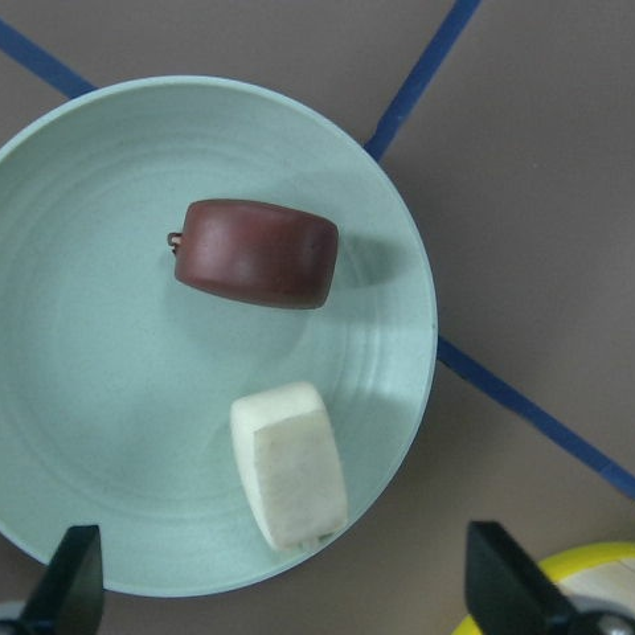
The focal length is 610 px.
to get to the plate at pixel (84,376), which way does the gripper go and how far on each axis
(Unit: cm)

Left by 7.2 centimeters / up by 2.6 centimeters / forward by 8.8 centimeters.

